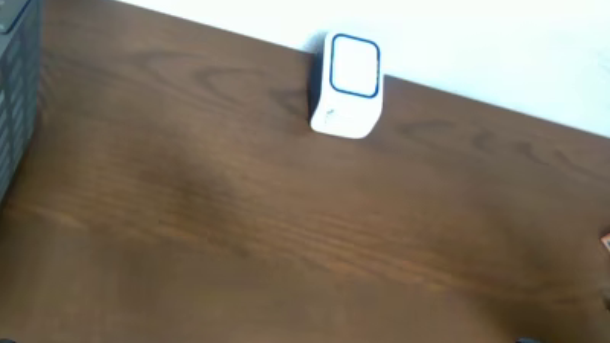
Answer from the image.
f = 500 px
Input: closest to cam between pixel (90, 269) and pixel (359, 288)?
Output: Pixel (90, 269).
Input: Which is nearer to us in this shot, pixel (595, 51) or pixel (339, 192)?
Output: Pixel (339, 192).
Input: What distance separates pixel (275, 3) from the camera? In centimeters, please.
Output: 70cm.
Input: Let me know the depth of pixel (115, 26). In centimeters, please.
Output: 66cm.
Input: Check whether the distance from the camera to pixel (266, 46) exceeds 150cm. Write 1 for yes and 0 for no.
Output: 0
